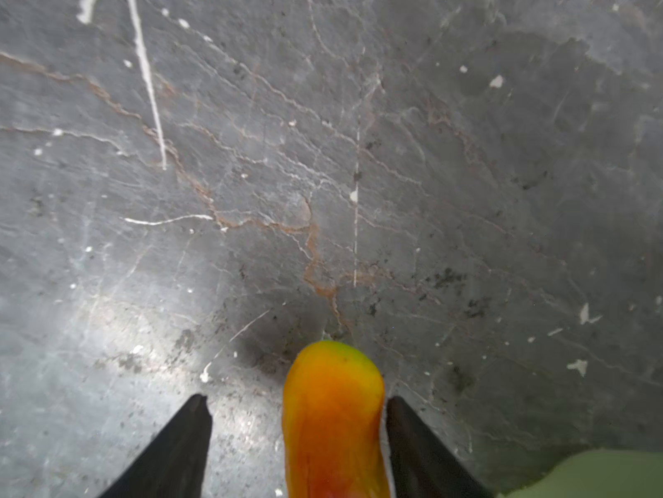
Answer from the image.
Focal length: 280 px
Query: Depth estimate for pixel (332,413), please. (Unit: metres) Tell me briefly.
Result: From the viewpoint of this photo, pixel (332,413) is 0.089 metres away.
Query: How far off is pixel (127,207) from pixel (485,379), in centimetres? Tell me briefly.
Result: Between pixel (485,379) and pixel (127,207), the distance is 16.9 centimetres.
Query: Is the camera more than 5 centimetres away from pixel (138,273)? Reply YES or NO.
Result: YES
